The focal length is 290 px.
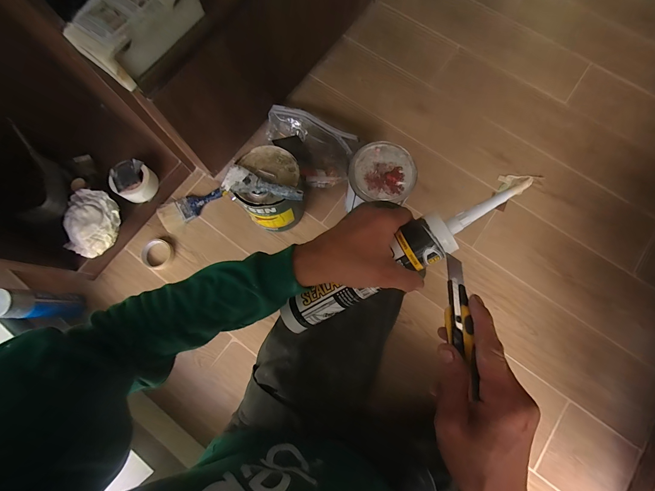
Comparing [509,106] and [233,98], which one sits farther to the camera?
[509,106]

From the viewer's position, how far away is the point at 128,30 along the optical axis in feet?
1.567

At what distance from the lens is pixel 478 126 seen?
3.204 feet

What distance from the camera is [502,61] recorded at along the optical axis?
1016mm

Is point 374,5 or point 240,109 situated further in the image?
point 374,5

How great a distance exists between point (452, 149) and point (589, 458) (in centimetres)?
92.5

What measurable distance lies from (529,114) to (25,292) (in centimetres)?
145.9

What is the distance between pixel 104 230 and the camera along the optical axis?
75.1 cm

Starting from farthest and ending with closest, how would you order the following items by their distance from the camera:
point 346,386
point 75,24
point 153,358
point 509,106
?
point 509,106, point 75,24, point 346,386, point 153,358

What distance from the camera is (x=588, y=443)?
2.445ft

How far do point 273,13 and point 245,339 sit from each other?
0.851 metres

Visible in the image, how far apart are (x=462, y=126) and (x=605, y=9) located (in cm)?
84.1

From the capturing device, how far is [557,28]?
1245 millimetres

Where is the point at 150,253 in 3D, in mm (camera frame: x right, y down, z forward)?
(-515, 25, 852)

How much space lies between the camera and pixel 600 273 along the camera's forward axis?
2.732 feet

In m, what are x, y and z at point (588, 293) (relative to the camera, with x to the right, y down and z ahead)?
(0.768, 0.140, 0.860)

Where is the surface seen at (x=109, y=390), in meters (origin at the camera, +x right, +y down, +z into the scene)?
(-0.197, 0.132, 0.266)

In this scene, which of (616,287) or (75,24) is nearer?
(75,24)

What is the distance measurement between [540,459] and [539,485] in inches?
2.22

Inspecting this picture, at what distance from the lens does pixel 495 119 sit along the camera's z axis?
961 millimetres

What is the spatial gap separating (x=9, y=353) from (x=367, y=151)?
671 mm

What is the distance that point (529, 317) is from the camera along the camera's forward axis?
0.830 meters

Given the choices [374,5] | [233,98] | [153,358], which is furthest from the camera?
[374,5]
